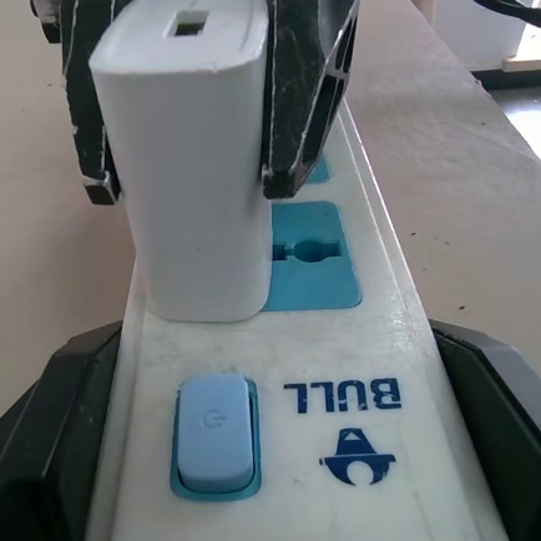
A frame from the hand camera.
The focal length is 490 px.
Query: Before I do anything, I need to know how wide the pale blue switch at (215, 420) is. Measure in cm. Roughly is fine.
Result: 1 centimetre
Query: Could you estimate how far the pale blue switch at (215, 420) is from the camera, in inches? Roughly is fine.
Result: 3 inches
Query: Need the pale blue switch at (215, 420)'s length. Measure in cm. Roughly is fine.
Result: 2 centimetres
